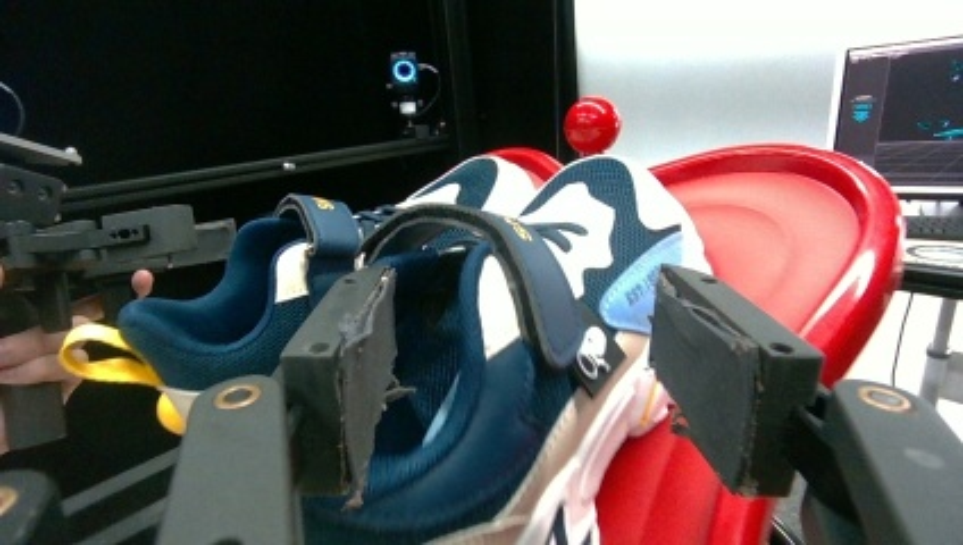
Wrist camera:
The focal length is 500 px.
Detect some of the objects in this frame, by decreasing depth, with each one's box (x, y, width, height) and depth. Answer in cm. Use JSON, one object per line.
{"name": "black computer monitor", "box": [831, 36, 132, 164], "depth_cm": 116.2}
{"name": "black keyboard", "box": [904, 216, 59, 25], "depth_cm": 111.5}
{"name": "red ball", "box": [563, 95, 57, 59], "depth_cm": 27.2}

